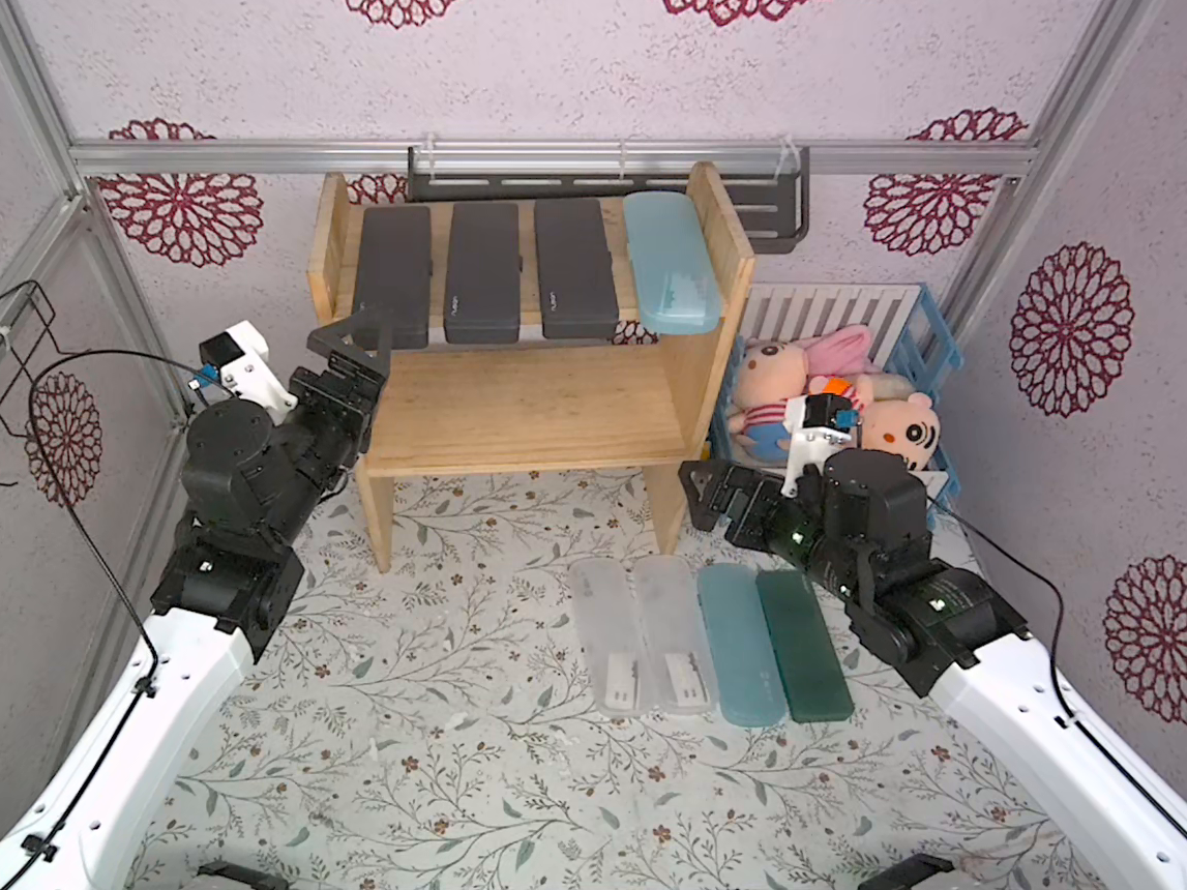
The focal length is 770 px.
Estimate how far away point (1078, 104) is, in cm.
88.6
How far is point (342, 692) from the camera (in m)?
0.933
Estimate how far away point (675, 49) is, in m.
0.875
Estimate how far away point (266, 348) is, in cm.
63.5
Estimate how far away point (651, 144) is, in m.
0.949
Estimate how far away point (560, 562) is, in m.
1.051
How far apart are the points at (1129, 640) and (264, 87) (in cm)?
116.1
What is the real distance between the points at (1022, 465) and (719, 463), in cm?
62.0
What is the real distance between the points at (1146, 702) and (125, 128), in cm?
133.0
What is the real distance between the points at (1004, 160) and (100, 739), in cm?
113.5
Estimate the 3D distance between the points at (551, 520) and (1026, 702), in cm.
68.5
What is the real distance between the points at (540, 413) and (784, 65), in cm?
48.9
